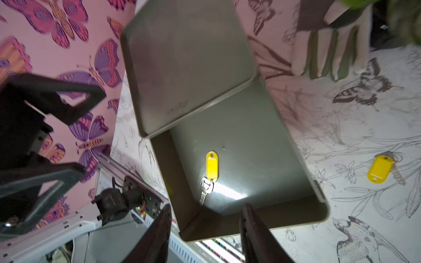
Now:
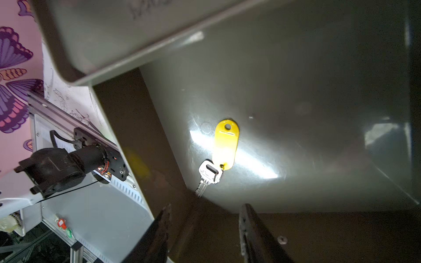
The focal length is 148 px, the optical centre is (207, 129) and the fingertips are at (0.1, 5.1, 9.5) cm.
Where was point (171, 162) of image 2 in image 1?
[184, 181]
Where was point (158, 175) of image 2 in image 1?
[178, 192]
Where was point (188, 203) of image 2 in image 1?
[195, 210]
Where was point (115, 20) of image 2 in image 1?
[163, 113]
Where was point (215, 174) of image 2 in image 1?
[209, 186]
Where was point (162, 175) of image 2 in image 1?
[180, 192]
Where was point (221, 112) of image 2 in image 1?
[208, 148]
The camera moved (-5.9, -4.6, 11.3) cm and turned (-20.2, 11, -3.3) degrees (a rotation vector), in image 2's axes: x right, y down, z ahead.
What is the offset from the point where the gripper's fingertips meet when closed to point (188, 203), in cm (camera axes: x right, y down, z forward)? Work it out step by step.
In image 1: (195, 210)
Lens distortion: small
With the camera's turn undone = (195, 210) rotated by (20.2, -11, 3.3) degrees = (166, 151)
Disparity in y = 151 − 203 = -52 px
Pixels from centre = 151 − 129 = 22 px
Depth = (focal length × move down − pixels from centre × move ahead) / disparity = (148 × (-4.6) − 22 × 11.3) / (-52) = (-680.8 − 248.6) / (-52) = -929.4 / (-52) = 17.9 cm
Right of the camera ≈ -2.3 cm
Down from the camera ≈ 8.4 cm
From the fingertips = (right, down, depth) − fingertips = (-2.3, 8.4, 17.9) − (0.1, 5.1, 9.5) = (-2.4, 3.3, 8.4) cm
Would closing now pinch that exact spot? no
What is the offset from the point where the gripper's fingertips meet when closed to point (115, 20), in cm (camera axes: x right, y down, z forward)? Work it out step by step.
In image 1: (163, 113)
Lens distortion: small, but non-square pixels can throw off triangulation
Depth by eye ≈ 7.9 cm
Right of the camera ≈ -4.9 cm
Down from the camera ≈ -5.4 cm
From the fingertips = (right, down, depth) − fingertips = (-4.9, -5.4, 7.9) − (0.1, 5.1, 9.5) = (-5.0, -10.5, -1.6) cm
Would closing now pinch that exact spot? no
